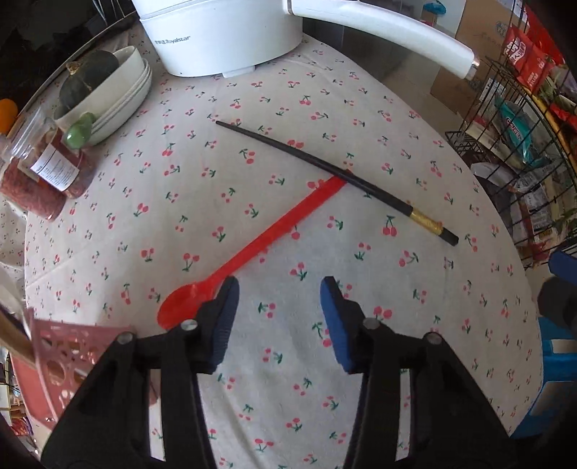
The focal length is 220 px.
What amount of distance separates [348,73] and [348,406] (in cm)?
34.0

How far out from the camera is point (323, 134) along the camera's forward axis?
188 millimetres

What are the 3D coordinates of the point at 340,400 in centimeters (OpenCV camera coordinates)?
(4.2, 11.7, 11.2)

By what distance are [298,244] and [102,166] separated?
9.73 inches

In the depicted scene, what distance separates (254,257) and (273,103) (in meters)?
0.159

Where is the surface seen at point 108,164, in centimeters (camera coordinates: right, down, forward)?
(-20.2, -7.4, 19.8)

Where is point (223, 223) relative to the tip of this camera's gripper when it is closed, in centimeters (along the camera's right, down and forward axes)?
(-4.2, -3.8, 3.4)

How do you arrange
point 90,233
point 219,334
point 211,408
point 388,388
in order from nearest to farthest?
point 388,388
point 219,334
point 211,408
point 90,233

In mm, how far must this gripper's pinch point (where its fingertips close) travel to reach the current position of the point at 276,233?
40

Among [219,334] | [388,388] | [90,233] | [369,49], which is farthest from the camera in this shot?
[369,49]

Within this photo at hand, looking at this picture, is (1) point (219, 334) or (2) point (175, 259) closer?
(1) point (219, 334)

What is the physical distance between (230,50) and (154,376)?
32.6 cm

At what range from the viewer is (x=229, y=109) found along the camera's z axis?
20.8 centimetres

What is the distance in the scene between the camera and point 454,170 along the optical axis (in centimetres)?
16.4

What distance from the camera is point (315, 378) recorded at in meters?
0.120

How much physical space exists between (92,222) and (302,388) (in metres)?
0.246

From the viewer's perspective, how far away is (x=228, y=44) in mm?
181

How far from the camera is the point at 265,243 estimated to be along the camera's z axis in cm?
15.6

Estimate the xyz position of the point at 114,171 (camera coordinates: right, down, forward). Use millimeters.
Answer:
(-185, -62, 193)

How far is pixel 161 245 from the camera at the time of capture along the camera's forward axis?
0.529 ft

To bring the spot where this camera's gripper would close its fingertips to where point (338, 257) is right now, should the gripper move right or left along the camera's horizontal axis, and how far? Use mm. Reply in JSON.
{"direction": "right", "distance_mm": 42}

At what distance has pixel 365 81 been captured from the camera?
215 mm

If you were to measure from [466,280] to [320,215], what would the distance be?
137mm

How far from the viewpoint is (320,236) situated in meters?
0.155

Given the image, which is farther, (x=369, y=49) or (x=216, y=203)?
(x=369, y=49)

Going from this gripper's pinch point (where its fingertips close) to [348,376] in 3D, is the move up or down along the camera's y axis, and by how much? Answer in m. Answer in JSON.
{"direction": "down", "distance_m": 0.065}

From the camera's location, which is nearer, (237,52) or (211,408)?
(211,408)
